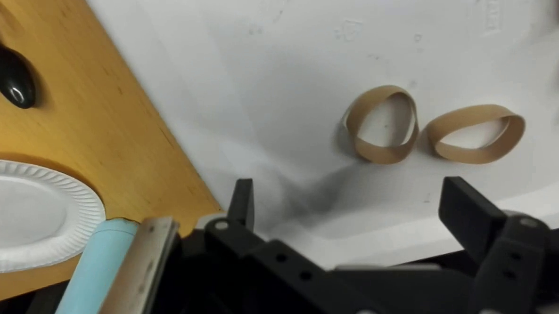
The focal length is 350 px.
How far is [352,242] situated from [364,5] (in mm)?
168

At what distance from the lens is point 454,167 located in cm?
21.5

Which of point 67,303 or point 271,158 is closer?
point 271,158

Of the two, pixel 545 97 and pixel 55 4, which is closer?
pixel 545 97

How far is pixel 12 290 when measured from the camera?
543mm

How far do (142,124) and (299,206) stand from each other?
8.42 inches

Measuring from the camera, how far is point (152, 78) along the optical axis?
16.8cm

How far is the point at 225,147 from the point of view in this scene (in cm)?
19.7

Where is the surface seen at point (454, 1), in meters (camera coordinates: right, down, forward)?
(0.079, -0.070, 0.153)

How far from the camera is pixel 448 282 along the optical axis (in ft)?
0.290

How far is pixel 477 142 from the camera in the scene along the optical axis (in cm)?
20.3

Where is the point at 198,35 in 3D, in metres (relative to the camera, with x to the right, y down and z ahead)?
(-0.037, -0.056, 0.158)

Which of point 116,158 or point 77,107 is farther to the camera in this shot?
point 116,158

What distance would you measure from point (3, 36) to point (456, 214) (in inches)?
14.63

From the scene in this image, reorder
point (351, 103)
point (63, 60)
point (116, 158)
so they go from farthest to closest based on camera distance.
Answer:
1. point (116, 158)
2. point (63, 60)
3. point (351, 103)

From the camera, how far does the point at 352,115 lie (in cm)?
18.6

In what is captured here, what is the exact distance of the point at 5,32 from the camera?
299 millimetres

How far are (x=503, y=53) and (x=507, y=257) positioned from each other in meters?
0.123

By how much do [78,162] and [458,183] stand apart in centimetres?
38.4

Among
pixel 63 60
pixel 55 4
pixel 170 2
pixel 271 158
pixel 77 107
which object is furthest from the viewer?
pixel 77 107

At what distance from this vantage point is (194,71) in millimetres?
168

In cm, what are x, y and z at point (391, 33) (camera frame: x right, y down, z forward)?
(5.3, -5.8, 16.1)

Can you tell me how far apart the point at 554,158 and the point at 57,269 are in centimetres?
60.0
